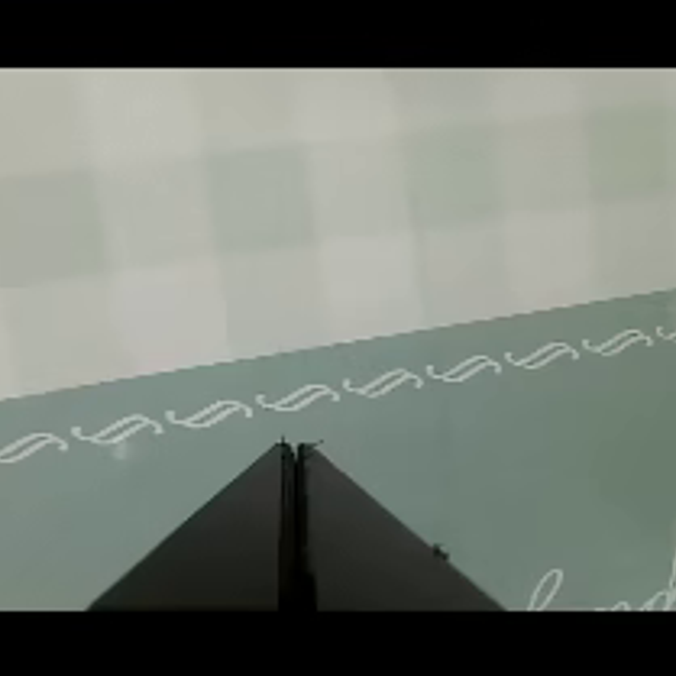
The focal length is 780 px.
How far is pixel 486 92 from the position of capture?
0.31 m

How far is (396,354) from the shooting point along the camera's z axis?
0.31 m

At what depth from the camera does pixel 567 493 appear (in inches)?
13.11

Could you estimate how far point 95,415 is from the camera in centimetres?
28.3

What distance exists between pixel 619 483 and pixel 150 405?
20.1 cm

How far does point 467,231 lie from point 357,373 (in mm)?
72

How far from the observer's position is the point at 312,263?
300 millimetres

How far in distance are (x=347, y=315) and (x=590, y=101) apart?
5.28 inches

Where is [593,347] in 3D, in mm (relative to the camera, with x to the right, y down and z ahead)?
(108, 4, 332)

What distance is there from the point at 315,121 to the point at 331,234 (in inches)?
1.70

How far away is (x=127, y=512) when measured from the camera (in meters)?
0.29

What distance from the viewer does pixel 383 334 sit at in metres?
0.31

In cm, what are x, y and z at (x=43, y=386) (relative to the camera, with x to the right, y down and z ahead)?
(-10.7, 1.8, 27.8)

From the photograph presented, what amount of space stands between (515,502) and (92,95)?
230 mm

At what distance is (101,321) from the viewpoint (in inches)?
11.09

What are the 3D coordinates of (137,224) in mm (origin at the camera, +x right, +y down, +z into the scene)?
(-73, -42, 283)

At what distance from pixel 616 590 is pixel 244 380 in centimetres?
18.8

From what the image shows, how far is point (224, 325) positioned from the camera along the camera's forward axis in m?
0.29
